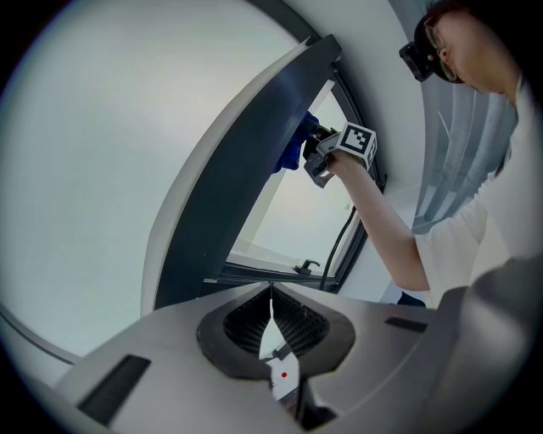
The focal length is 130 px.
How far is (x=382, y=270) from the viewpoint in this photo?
604 mm

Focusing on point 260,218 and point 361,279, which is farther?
point 361,279

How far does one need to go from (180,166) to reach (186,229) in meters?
0.125

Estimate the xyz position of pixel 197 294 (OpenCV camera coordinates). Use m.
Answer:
(-0.138, 0.142, 0.201)

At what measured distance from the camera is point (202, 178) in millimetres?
160

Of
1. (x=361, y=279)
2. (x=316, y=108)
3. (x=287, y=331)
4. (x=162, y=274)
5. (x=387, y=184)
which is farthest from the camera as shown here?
(x=387, y=184)

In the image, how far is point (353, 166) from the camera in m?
0.223

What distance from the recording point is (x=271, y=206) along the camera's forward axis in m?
0.377

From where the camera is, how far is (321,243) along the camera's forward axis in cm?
60.9

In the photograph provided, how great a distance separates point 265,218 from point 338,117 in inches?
21.59

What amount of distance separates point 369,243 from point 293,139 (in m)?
0.823

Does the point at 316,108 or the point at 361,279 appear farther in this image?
the point at 361,279

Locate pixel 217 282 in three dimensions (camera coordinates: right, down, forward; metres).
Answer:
(-0.116, 0.140, 0.252)

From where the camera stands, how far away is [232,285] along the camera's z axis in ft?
0.912

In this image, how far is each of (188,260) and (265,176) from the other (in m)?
0.204

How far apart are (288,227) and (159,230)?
1.210 feet

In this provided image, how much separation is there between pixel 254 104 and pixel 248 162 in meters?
0.098

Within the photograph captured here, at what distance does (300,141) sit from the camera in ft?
0.979

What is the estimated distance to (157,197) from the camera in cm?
19.2

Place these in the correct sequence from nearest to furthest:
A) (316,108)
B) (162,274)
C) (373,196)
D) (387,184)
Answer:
(162,274), (373,196), (316,108), (387,184)

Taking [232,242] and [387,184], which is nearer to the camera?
[232,242]

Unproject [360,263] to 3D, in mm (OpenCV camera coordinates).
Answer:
(591, 293, 721)

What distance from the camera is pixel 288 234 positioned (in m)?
0.454
